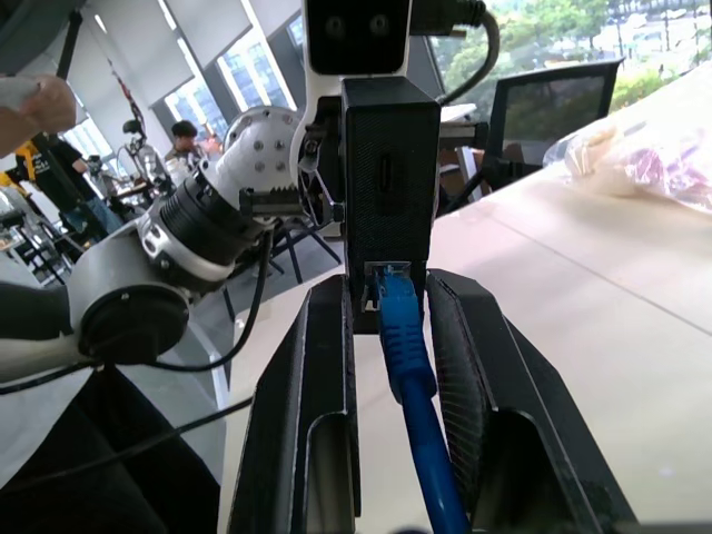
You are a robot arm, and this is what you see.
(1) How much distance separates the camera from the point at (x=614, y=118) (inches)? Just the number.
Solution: 21.9
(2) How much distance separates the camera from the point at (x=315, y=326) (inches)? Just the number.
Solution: 2.9
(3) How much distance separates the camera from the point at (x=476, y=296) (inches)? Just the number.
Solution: 3.1
